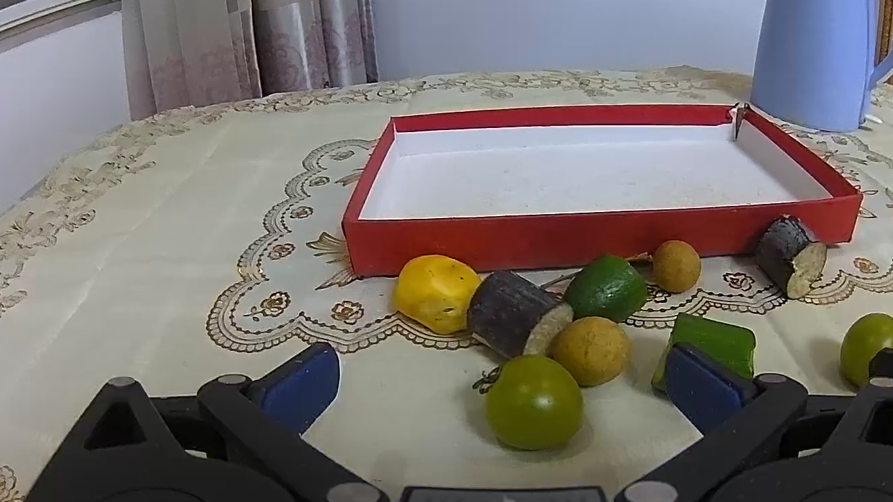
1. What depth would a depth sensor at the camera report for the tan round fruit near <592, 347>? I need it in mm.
Around 194mm
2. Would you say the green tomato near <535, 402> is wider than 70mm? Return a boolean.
False
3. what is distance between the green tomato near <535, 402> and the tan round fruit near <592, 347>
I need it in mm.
Around 40mm
